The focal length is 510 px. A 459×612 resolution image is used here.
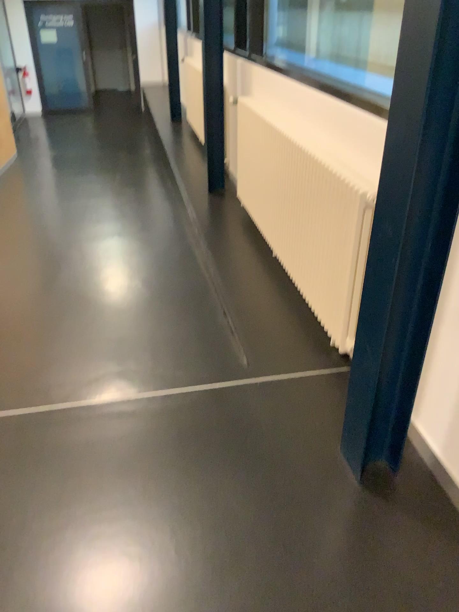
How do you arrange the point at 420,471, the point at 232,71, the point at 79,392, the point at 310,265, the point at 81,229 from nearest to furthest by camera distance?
the point at 420,471
the point at 79,392
the point at 310,265
the point at 232,71
the point at 81,229

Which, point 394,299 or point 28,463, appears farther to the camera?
point 28,463

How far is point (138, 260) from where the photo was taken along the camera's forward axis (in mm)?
3725

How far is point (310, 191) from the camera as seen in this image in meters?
2.40

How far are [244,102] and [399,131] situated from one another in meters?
2.71

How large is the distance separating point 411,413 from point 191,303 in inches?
60.2

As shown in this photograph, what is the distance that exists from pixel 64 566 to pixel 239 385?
1025 mm

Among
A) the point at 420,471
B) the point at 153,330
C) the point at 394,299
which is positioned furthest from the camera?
the point at 153,330

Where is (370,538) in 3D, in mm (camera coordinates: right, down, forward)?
(451, 757, 1613)

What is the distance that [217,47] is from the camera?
158 inches

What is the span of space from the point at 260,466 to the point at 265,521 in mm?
236

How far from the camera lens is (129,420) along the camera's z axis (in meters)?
2.10

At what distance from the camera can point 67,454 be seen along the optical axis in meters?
1.94

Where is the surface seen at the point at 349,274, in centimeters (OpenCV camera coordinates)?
(48, -10, 203)

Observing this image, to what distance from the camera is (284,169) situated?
2791 mm

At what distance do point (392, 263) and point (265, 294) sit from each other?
62.8 inches

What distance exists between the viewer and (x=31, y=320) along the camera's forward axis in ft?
9.55

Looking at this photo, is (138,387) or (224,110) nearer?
(138,387)

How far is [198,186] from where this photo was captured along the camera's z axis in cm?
467

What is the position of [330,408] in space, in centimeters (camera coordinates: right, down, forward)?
(43, 46, 216)

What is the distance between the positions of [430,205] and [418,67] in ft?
1.15

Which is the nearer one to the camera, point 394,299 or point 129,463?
point 394,299

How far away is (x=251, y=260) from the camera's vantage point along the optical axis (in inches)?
133
